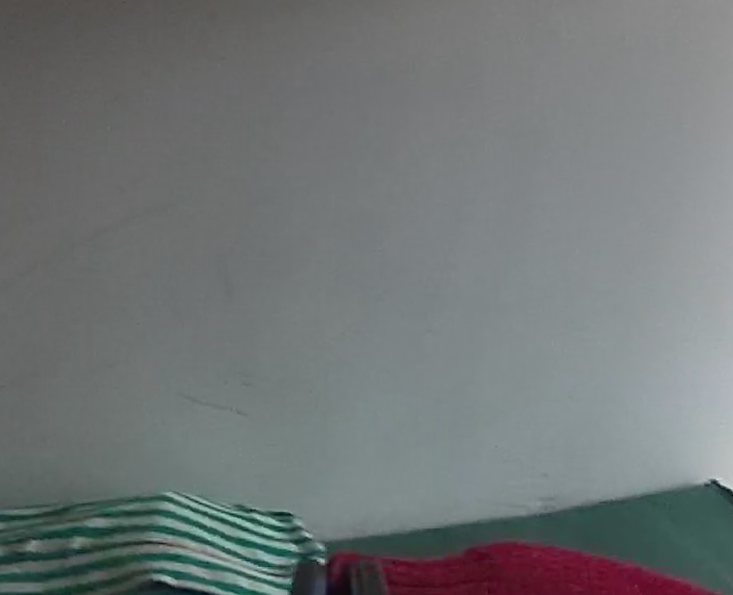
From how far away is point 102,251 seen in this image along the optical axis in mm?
555

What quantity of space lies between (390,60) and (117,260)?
253mm

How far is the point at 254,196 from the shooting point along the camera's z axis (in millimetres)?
577

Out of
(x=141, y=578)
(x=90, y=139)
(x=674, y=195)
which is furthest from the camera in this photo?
(x=674, y=195)

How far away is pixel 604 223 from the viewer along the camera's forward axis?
656 millimetres

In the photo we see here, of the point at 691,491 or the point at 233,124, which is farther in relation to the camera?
the point at 691,491

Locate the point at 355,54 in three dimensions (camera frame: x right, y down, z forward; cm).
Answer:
(-0.7, -18.3, 56.8)

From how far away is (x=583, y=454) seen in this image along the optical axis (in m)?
0.712

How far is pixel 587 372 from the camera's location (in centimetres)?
69.1

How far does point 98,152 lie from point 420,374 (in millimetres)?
314

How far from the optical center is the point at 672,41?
0.626 meters

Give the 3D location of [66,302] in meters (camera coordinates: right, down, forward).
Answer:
(-0.223, 0.000, 0.555)

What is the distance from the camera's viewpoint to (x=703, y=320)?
70.8 centimetres

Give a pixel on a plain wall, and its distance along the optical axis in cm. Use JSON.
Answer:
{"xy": [220, 111], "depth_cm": 55.3}

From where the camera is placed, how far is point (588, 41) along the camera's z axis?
0.609 meters

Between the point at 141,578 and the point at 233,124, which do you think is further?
the point at 233,124

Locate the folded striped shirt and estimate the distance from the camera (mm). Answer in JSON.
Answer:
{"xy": [116, 565], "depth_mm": 437}

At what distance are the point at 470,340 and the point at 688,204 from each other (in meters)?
0.242

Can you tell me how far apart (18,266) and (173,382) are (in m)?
0.151
